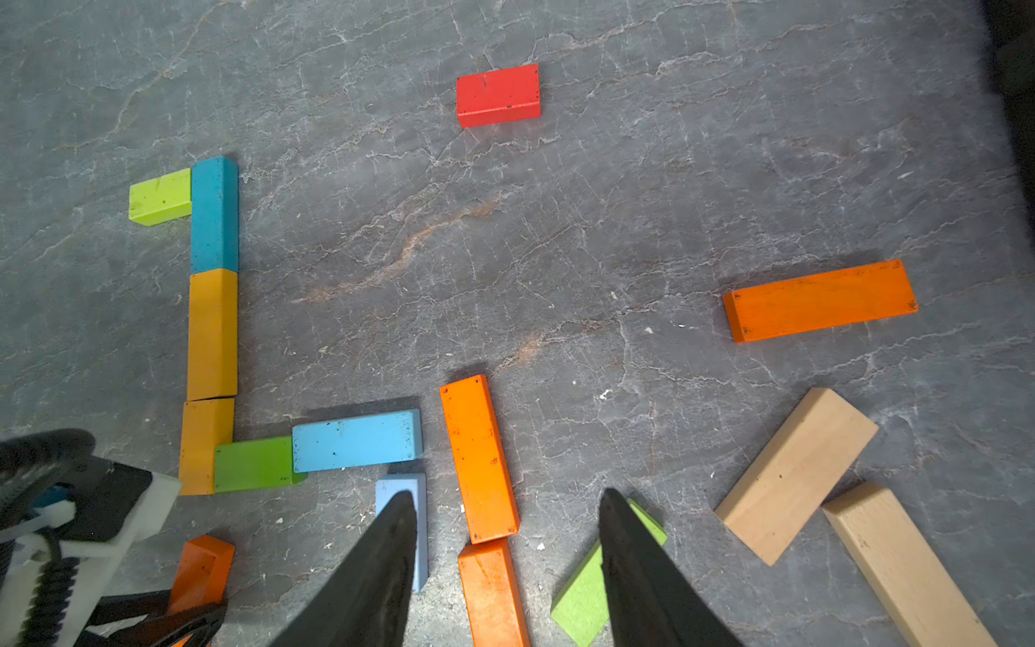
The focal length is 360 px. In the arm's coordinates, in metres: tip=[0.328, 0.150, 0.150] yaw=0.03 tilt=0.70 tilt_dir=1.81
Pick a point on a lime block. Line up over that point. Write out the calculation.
Lime block: at (160, 195)
Where the gripper would land: (549, 449)
Error right in the image ~ -0.316 m
Error up in the image ~ 0.180 m
Image right, in the arm's axes = (cos(yaw), sin(yaw)) = (cos(0.03), sin(0.03)) = (1.000, 0.030)
Image up, in the arm's axes = (-sin(yaw), cos(yaw)) = (-0.030, 1.000)
Move = error right * image right + error up * image up = -0.316 * (1.000, 0.030) + 0.180 * (-0.030, 1.000) = (-0.321, 0.171) m
Goal = tip + move = (0.328, 0.150) + (-0.321, 0.171) = (0.007, 0.321) m
Distance to move = sqrt((-0.321)**2 + 0.171**2) = 0.364 m
Lined up before the move (within 0.02 m)? 0.364 >= 0.02, so no
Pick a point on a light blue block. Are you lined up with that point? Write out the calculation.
Light blue block: at (355, 440)
Where the gripper would land: (549, 449)
Error right in the image ~ -0.126 m
Error up in the image ~ 0.004 m
Image right, in the arm's axes = (cos(yaw), sin(yaw)) = (cos(0.03), sin(0.03)) = (1.000, 0.030)
Image up, in the arm's axes = (-sin(yaw), cos(yaw)) = (-0.030, 1.000)
Move = error right * image right + error up * image up = -0.126 * (1.000, 0.030) + 0.004 * (-0.030, 1.000) = (-0.126, 0.000) m
Goal = tip + move = (0.328, 0.150) + (-0.126, 0.000) = (0.202, 0.150) m
Distance to move = sqrt((-0.126)**2 + 0.000**2) = 0.126 m
Lined up (within 0.02 m)? 0.126 >= 0.02, so no
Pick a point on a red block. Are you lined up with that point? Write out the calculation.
Red block: at (497, 94)
Where the gripper would land: (549, 449)
Error right in the image ~ -0.031 m
Error up in the image ~ 0.227 m
Image right, in the arm's axes = (cos(yaw), sin(yaw)) = (cos(0.03), sin(0.03)) = (1.000, 0.030)
Image up, in the arm's axes = (-sin(yaw), cos(yaw)) = (-0.030, 1.000)
Move = error right * image right + error up * image up = -0.031 * (1.000, 0.030) + 0.227 * (-0.030, 1.000) = (-0.038, 0.226) m
Goal = tip + move = (0.328, 0.150) + (-0.038, 0.226) = (0.290, 0.376) m
Distance to move = sqrt((-0.038)**2 + 0.226**2) = 0.229 m
Lined up (within 0.02 m)? 0.229 >= 0.02, so no
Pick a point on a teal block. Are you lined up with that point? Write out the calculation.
Teal block: at (213, 215)
Where the gripper would land: (549, 449)
Error right in the image ~ -0.260 m
Error up in the image ~ 0.160 m
Image right, in the arm's axes = (cos(yaw), sin(yaw)) = (cos(0.03), sin(0.03)) = (1.000, 0.030)
Image up, in the arm's axes = (-sin(yaw), cos(yaw)) = (-0.030, 1.000)
Move = error right * image right + error up * image up = -0.260 * (1.000, 0.030) + 0.160 * (-0.030, 1.000) = (-0.265, 0.152) m
Goal = tip + move = (0.328, 0.150) + (-0.265, 0.152) = (0.063, 0.302) m
Distance to move = sqrt((-0.265)**2 + 0.152**2) = 0.305 m
Lined up (within 0.02 m)? 0.305 >= 0.02, so no
